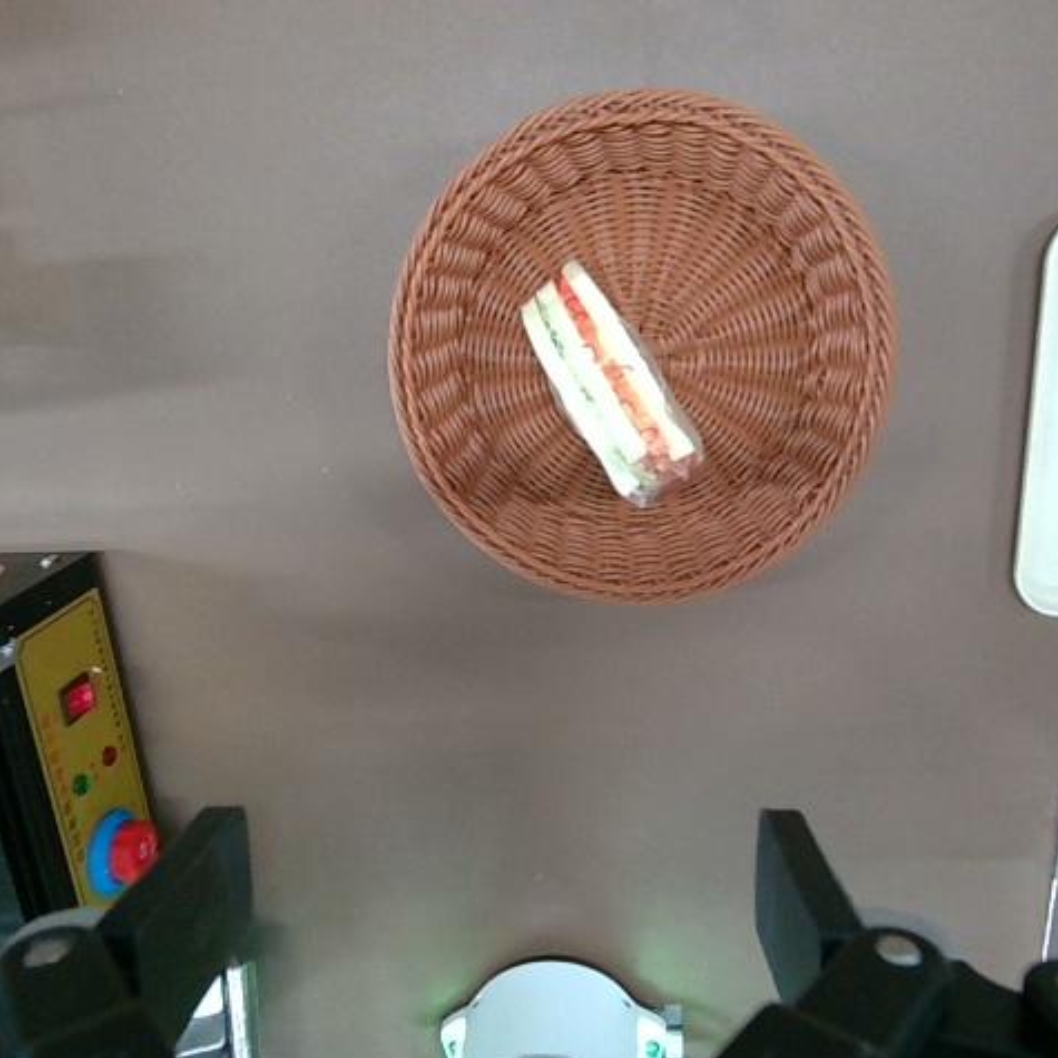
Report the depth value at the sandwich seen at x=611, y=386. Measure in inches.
About 18.4 inches.
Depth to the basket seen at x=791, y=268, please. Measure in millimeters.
Its depth is about 521 millimeters.
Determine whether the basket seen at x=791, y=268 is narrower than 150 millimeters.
no
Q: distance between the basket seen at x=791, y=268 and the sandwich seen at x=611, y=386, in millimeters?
149 millimeters
